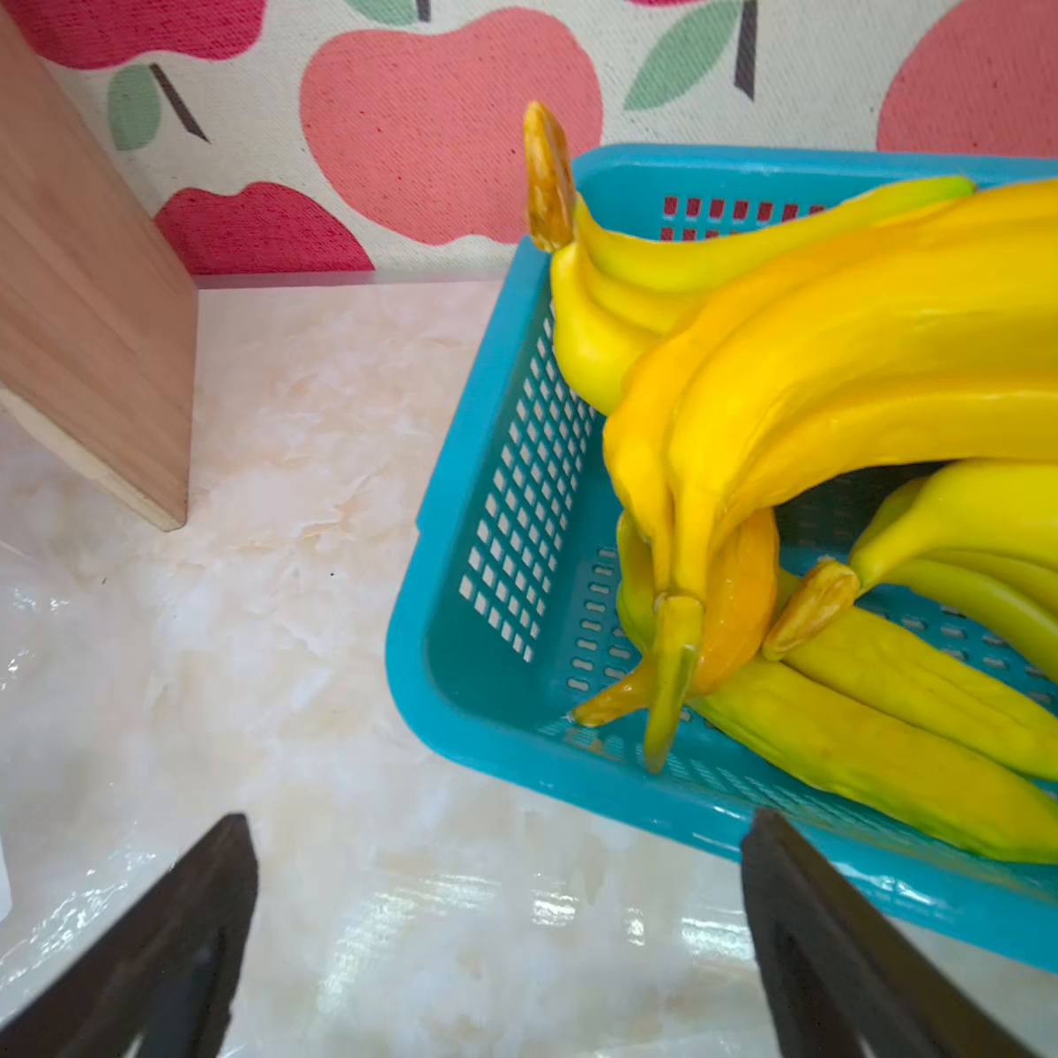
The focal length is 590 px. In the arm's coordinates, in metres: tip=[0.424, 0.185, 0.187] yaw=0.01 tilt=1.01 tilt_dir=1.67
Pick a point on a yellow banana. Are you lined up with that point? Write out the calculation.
Yellow banana: pixel (843, 747)
Where the gripper would land if lowered straight down: (554, 875)
Offset right in the image ≈ 0.106 m
Offset up in the image ≈ 0.037 m
Image right, in the arm's axes = (cos(yaw), sin(yaw)) = (cos(0.01), sin(0.01)) = (1.000, 0.010)
Image up, in the arm's axes = (-sin(yaw), cos(yaw)) = (-0.010, 1.000)
Move = offset right × image right + offset up × image up = 0.106 × (1.000, 0.010) + 0.037 × (-0.010, 1.000) = (0.106, 0.038) m
Target = tip + move = (0.424, 0.185) + (0.106, 0.038) = (0.530, 0.223) m
Distance to move = √(0.106² + 0.038²) = 0.113 m
Lined up (within 0.02 m)? 0.113 ≥ 0.02, so no
